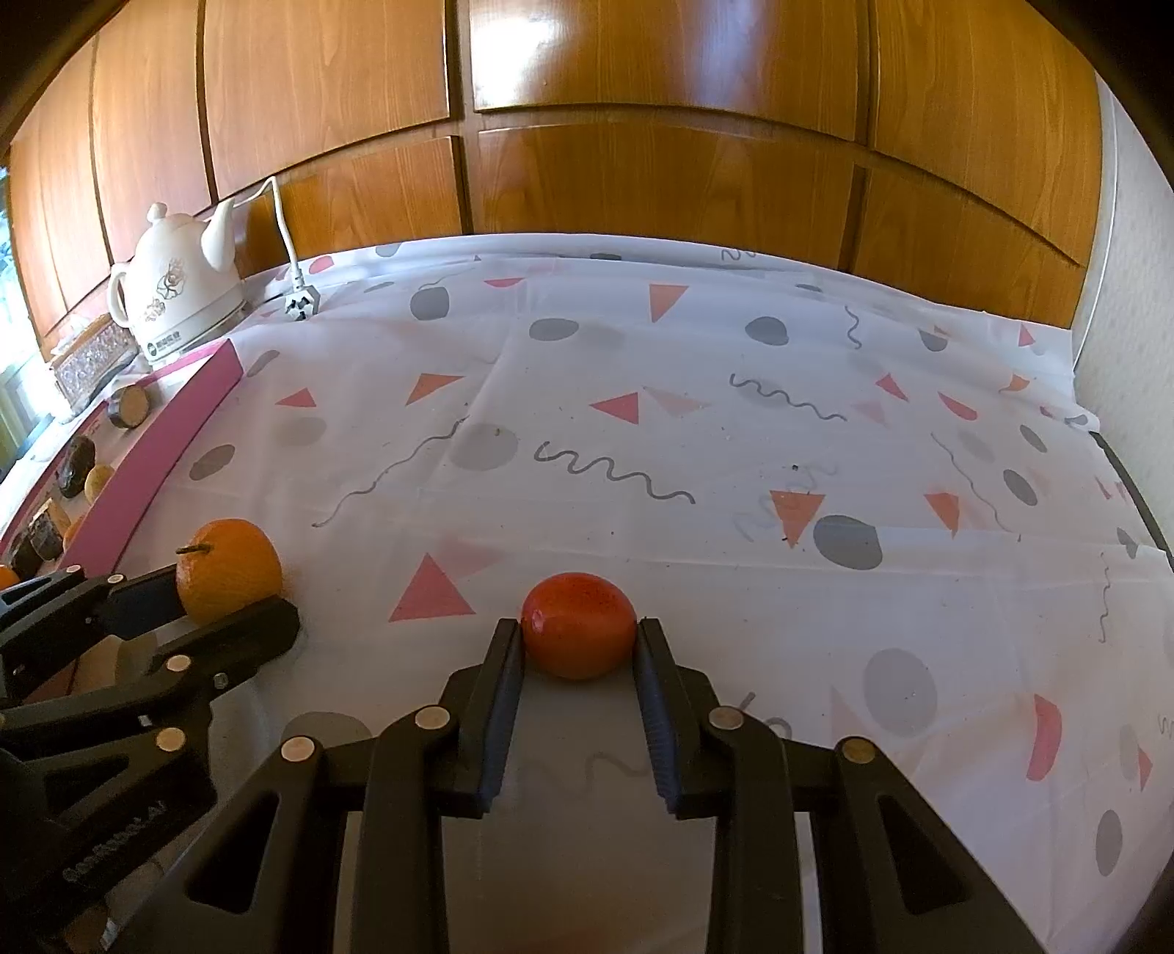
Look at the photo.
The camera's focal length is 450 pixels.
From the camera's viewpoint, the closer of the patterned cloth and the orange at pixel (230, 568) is the orange.
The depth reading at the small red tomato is 109 mm.
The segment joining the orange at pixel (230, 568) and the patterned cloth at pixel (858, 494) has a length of 234 mm.
